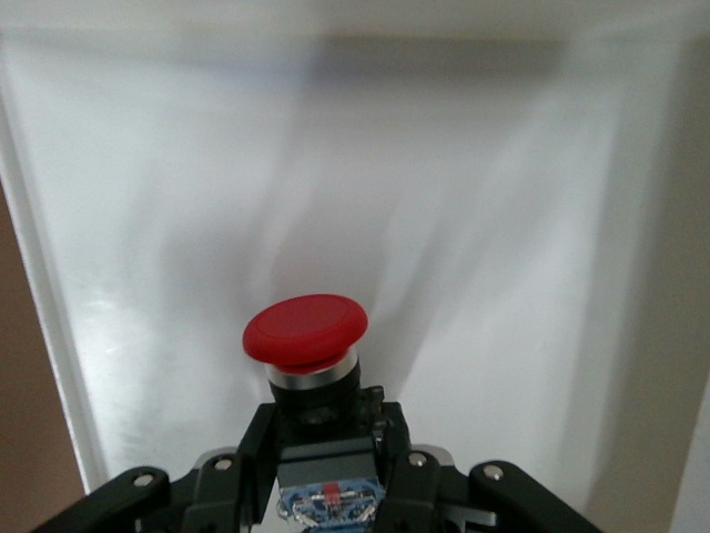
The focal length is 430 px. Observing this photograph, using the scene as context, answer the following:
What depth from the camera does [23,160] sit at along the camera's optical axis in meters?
0.159

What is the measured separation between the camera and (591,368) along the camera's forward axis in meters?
0.199

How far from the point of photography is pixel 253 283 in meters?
0.181

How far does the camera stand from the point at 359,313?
0.142 m

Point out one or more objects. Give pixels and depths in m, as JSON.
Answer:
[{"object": "white drawer floor", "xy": [499, 222], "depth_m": 0.175}, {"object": "red cap", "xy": [305, 329], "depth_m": 0.133}]

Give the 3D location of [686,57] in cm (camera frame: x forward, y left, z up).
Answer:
(15.5, -12.0, 7.7)

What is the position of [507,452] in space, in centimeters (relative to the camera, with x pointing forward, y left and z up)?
(21.3, -7.5, -9.2)

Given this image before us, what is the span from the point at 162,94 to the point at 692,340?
0.802 feet

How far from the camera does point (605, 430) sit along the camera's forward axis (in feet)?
0.694

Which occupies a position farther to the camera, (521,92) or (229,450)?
(521,92)

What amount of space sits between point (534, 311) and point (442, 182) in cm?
7.2

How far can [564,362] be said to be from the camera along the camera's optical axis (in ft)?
0.648

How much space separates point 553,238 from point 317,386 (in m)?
0.116

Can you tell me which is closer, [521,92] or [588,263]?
[521,92]

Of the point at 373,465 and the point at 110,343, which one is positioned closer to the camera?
the point at 373,465

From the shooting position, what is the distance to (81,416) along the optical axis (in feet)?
0.648

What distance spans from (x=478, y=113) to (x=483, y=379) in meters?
0.116

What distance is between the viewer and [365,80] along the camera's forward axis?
15.6 cm
